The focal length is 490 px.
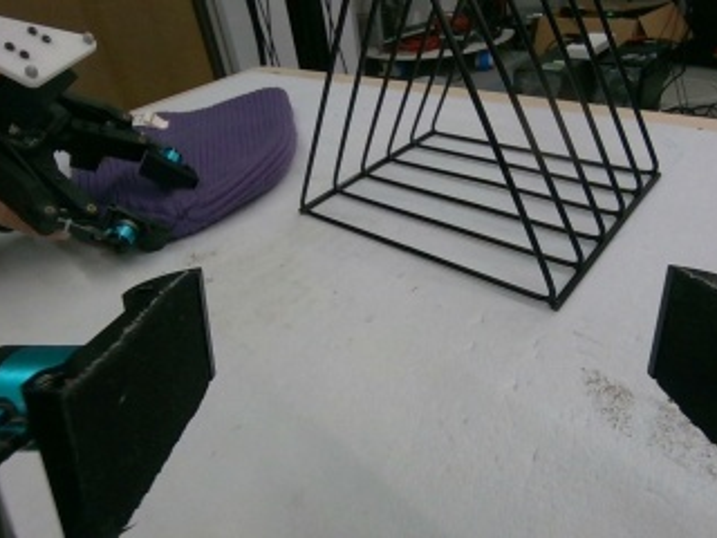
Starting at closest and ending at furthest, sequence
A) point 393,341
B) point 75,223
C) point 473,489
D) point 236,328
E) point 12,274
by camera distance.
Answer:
1. point 473,489
2. point 393,341
3. point 236,328
4. point 75,223
5. point 12,274

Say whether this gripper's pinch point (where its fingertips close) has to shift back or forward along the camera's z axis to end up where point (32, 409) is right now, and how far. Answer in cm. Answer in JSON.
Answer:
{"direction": "back", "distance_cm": 5.4}

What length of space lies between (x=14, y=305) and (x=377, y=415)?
251 mm

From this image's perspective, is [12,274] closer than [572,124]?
Yes

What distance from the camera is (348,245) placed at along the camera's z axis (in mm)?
309

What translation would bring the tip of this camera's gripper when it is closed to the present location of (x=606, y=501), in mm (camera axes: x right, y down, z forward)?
(70, 69, 47)

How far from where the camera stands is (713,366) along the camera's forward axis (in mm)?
79

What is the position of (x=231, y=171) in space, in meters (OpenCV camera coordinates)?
(-0.096, -0.075, 0.376)

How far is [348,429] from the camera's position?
19.8 centimetres

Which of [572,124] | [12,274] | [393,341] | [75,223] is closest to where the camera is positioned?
[393,341]

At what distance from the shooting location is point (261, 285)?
0.288 metres

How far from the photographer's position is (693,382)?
0.084 metres

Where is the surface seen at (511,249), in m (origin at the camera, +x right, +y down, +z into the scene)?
(0.089, -0.011, 0.280)

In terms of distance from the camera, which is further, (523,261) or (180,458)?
(523,261)

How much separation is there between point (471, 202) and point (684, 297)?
0.801 feet

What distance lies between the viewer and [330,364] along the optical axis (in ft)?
0.750

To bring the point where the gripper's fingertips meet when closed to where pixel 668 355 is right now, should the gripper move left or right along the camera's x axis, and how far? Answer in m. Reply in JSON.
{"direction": "right", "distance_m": 0.047}

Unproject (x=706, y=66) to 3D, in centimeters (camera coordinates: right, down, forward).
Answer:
(176.5, -102.8, 237.7)

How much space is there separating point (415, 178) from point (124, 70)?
1925 millimetres

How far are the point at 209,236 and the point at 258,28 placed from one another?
1.225 metres

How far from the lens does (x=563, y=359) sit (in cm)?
20.9

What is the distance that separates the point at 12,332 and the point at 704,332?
0.333 meters

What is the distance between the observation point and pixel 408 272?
277mm

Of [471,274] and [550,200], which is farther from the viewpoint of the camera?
[550,200]

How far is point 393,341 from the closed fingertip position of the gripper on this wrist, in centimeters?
12.5

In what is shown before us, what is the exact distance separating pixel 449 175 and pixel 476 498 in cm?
25.0

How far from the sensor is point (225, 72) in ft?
6.940
